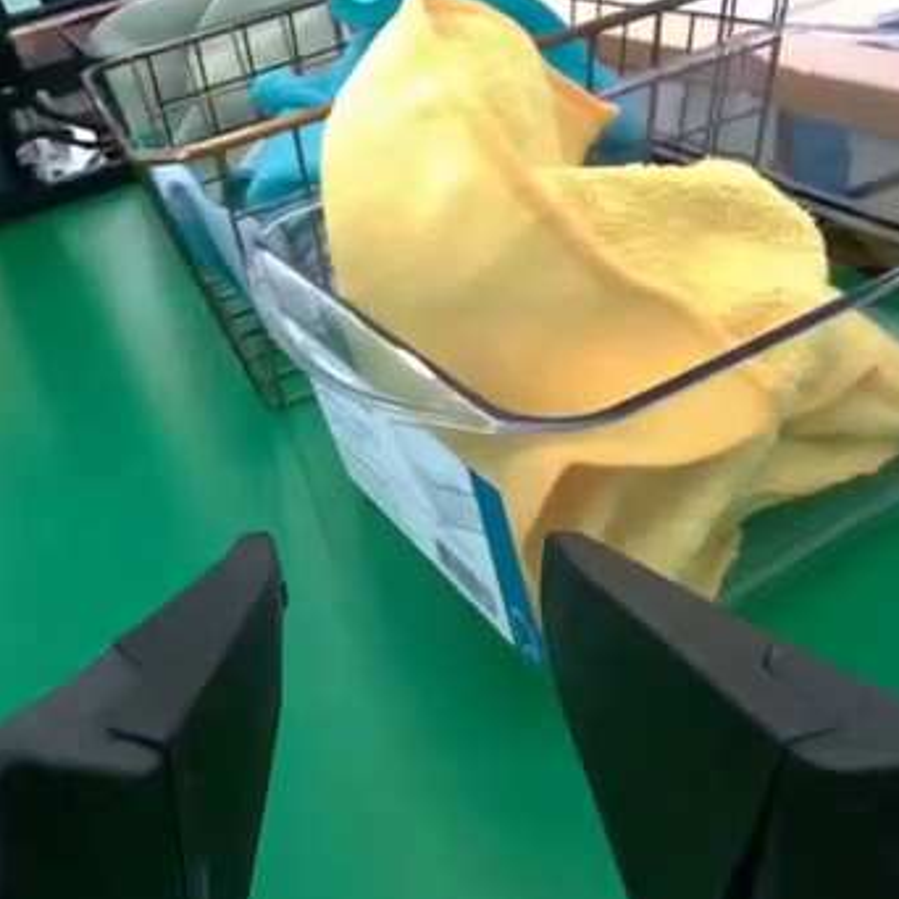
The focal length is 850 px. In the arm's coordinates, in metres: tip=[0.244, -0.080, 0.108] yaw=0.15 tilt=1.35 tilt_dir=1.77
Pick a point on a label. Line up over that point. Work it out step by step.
Label: pixel (440, 508)
Where the gripper would land: below the image
Offset right in the image ≈ 0.006 m
Offset up in the image ≈ 0.101 m
Image right, in the arm's axes = (cos(yaw), sin(yaw)) = (cos(0.15), sin(0.15)) = (0.989, 0.149)
Image up, in the arm's axes = (-sin(yaw), cos(yaw)) = (-0.149, 0.989)
Move = offset right × image right + offset up × image up = 0.006 × (0.989, 0.149) + 0.101 × (-0.149, 0.989) = (-0.009, 0.101) m
Target = tip + move = (0.244, -0.080) + (-0.009, 0.101) = (0.235, 0.021) m
Length of the move = √((-0.009)² + 0.101²) = 0.101 m
Lined up already (within 0.02 m)? 0.101 ≥ 0.02, so no
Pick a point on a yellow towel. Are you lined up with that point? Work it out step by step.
Yellow towel: pixel (595, 261)
Where the gripper would land: below the image
Offset right in the image ≈ 0.053 m
Offset up in the image ≈ 0.116 m
Image right, in the arm's axes = (cos(yaw), sin(yaw)) = (cos(0.15), sin(0.15)) = (0.989, 0.149)
Image up, in the arm's axes = (-sin(yaw), cos(yaw)) = (-0.149, 0.989)
Move = offset right × image right + offset up × image up = 0.053 × (0.989, 0.149) + 0.116 × (-0.149, 0.989) = (0.035, 0.123) m
Target = tip + move = (0.244, -0.080) + (0.035, 0.123) = (0.279, 0.043) m
Length of the move = √(0.035² + 0.123²) = 0.128 m
Lined up (within 0.02 m)? 0.128 ≥ 0.02, so no
